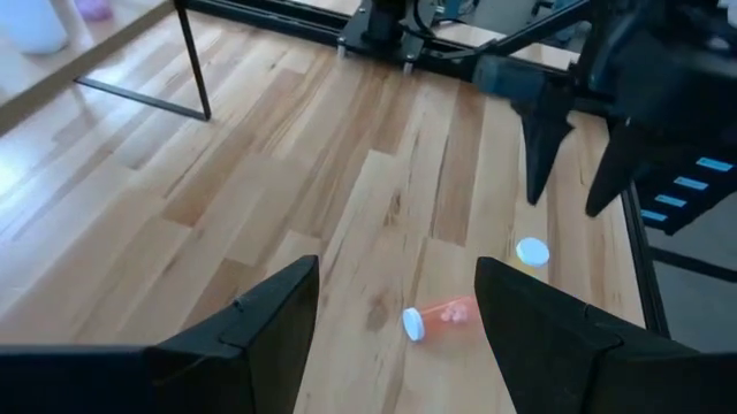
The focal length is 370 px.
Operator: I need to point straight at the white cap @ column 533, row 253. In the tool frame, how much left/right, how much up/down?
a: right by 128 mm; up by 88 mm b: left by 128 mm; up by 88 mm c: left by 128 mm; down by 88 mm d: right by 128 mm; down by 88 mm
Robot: d
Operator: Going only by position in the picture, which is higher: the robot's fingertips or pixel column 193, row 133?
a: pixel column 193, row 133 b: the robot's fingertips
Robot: a
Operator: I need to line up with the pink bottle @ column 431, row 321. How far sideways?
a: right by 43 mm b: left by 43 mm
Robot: a
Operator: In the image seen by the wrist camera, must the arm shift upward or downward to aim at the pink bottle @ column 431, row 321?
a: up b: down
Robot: b
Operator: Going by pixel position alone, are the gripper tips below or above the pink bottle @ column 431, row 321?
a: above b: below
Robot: a
